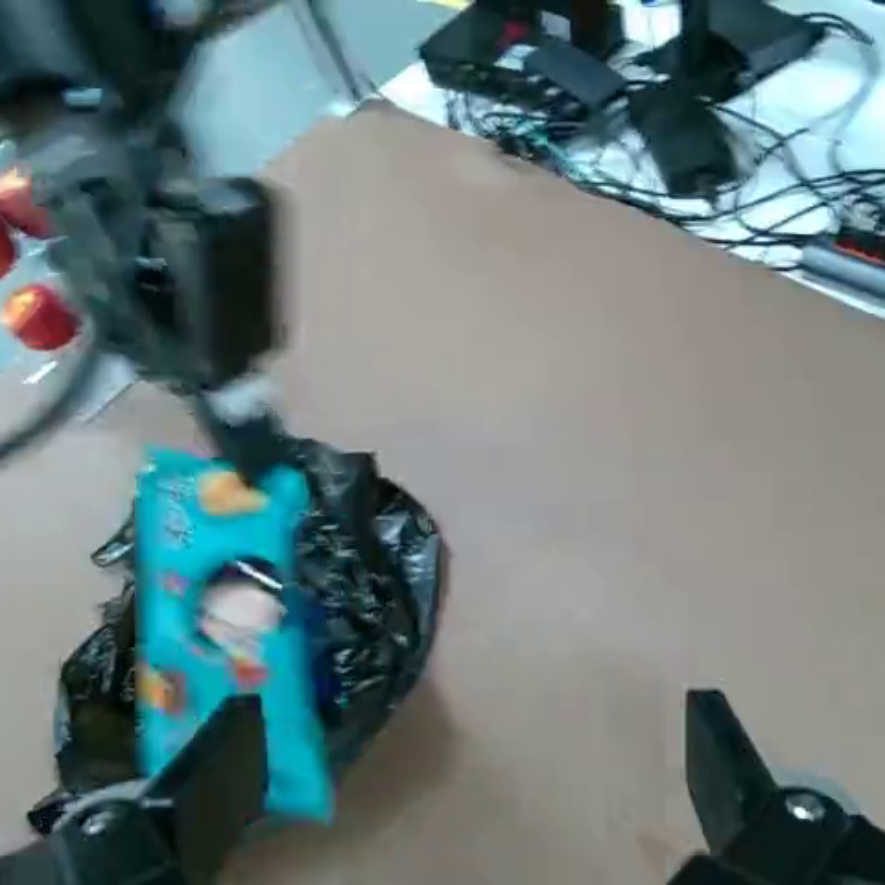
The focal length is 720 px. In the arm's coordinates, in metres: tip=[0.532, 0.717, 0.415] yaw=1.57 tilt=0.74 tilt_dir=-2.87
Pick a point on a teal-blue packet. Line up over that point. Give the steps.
Teal-blue packet: pixel (220, 627)
Spot straight below the gripper: (655, 849)
Offset right in the image ≈ -0.215 m
Offset up in the image ≈ 0.099 m
Image right, in the arm's axes = (cos(yaw), sin(yaw)) = (cos(1.57), sin(1.57)) = (0.001, 1.000)
Image up, in the arm's axes = (-sin(yaw), cos(yaw)) = (-1.000, 0.001)
Move = offset right · image right + offset up · image up = -0.215 · (0.001, 1.000) + 0.099 · (-1.000, 0.001) = (-0.099, -0.215) m
Target = tip + move = (0.532, 0.717) + (-0.099, -0.215) = (0.433, 0.502) m
Length of the move = √((-0.099)² + (-0.215)²) = 0.237 m
Lined up before moving (within 0.02 m)? 0.237 ≥ 0.02, so no
